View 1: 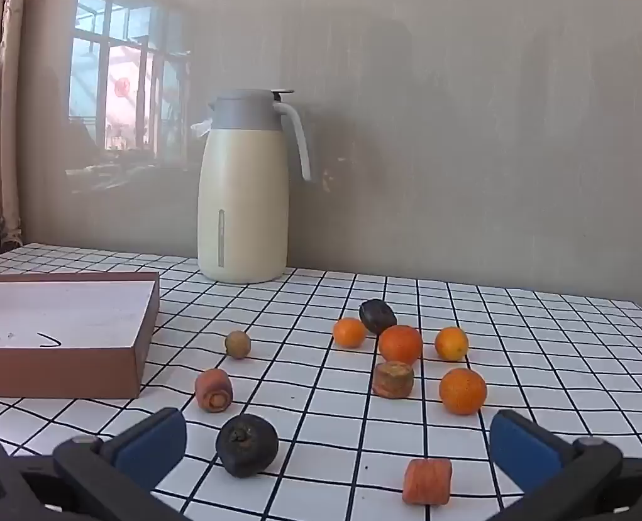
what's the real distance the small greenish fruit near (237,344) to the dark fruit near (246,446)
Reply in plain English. 16.3 cm or so.
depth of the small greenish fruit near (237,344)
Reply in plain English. Somewhere near 43.3 cm.
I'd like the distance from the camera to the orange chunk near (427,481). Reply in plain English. I'd estimate 24.9 cm.
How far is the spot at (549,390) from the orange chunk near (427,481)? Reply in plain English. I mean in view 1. Roughly 21.0 cm.
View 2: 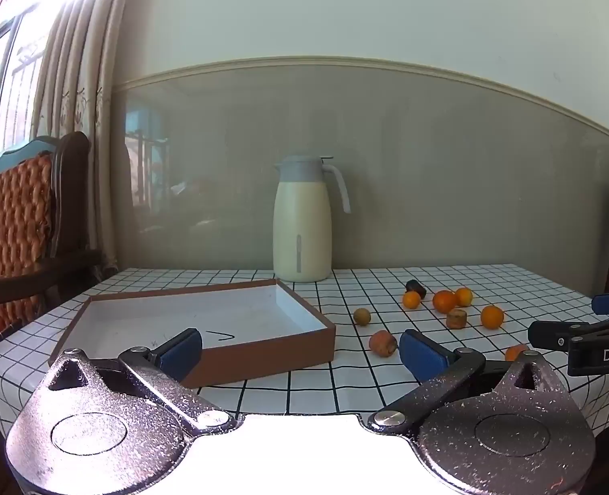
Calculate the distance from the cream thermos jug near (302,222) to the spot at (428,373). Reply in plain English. Roughly 53.6 cm in a straight line.
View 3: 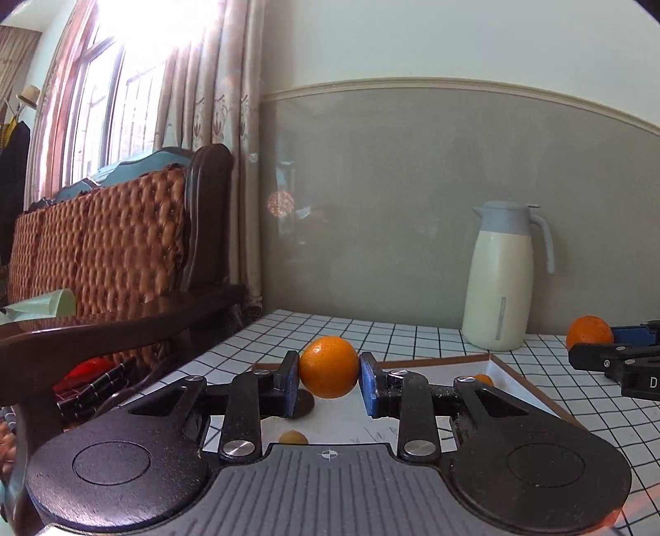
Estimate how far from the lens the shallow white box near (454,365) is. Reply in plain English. That's 38.9 cm.
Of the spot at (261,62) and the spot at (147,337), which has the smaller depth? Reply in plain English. The spot at (147,337), by the look of it.
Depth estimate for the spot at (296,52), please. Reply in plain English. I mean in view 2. 70.3 cm from the camera.
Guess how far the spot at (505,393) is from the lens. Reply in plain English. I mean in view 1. Depth: 39.0 cm.
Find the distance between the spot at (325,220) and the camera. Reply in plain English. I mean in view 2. 65.2 cm or so.
